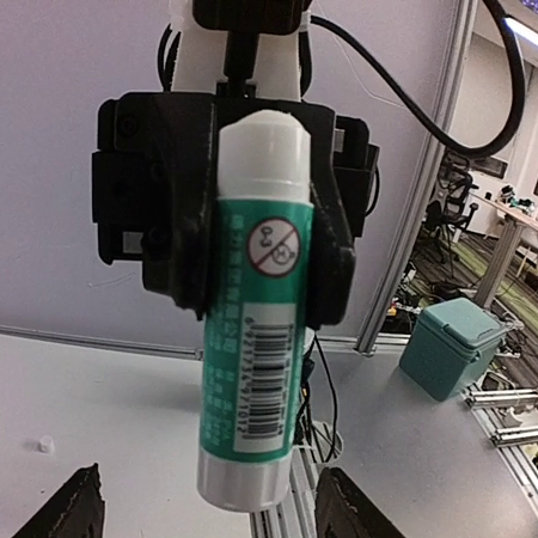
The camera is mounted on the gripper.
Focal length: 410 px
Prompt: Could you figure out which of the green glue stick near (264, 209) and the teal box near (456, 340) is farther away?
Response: the teal box

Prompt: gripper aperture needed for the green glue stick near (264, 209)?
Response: approx. 17 millimeters

